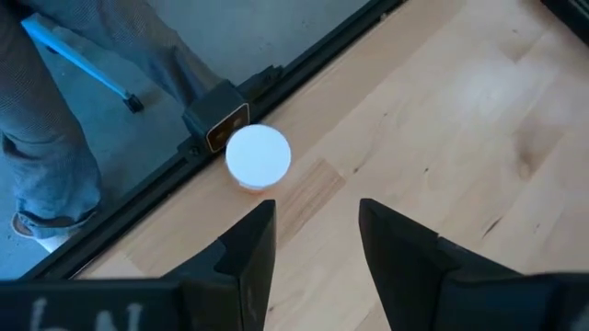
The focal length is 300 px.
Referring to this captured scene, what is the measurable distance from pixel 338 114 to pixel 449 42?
0.564ft

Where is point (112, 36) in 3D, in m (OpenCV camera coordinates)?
(-0.380, -0.268, 0.626)

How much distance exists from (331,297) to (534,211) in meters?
0.237

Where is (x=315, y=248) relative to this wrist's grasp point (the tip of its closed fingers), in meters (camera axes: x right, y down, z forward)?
(0.010, 0.058, 0.161)

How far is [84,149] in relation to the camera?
0.741 meters

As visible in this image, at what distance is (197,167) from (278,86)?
112 millimetres

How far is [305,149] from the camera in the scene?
0.291 metres

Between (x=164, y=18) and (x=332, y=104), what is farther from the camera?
(x=164, y=18)

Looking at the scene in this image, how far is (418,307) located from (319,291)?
20.7 cm

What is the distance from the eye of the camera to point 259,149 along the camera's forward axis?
0.214 m

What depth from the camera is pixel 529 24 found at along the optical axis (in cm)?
37.6

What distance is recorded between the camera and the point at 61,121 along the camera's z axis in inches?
26.02

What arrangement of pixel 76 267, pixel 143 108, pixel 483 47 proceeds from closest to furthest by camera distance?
1. pixel 76 267
2. pixel 483 47
3. pixel 143 108

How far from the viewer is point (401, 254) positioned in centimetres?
8.0

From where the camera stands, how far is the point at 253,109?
289mm

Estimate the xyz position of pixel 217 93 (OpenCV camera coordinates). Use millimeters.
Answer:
(-58, -54, 230)

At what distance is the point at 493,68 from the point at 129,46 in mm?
685

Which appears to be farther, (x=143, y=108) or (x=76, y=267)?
(x=143, y=108)

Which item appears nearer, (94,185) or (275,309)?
(275,309)

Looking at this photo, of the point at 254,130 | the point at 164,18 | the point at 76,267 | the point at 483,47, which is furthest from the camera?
the point at 164,18

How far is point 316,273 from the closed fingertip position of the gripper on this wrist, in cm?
17.5

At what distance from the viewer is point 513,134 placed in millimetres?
333

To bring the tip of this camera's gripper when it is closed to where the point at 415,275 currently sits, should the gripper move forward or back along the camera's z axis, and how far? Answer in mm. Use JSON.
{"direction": "back", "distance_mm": 37}

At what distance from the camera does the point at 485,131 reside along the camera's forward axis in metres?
0.328

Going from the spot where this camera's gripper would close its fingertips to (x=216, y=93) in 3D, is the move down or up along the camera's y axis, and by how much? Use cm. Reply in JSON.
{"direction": "up", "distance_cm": 7.2}

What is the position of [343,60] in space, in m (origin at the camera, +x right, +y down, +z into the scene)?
(0.055, -0.111, 0.322)

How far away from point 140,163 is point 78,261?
0.936 metres
